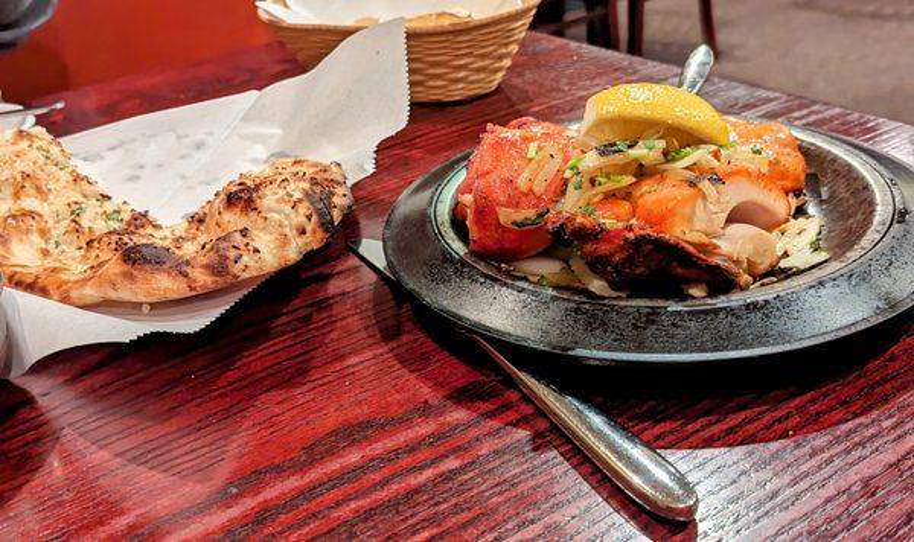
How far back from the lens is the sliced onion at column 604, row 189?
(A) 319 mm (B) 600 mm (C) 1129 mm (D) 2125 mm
B

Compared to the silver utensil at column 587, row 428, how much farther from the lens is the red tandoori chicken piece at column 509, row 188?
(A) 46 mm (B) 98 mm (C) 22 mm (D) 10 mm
B

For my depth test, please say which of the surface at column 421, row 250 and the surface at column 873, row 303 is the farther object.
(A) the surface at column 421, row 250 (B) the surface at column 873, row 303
A

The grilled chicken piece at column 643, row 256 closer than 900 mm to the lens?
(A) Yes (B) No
A

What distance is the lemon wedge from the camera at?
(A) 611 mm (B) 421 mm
A

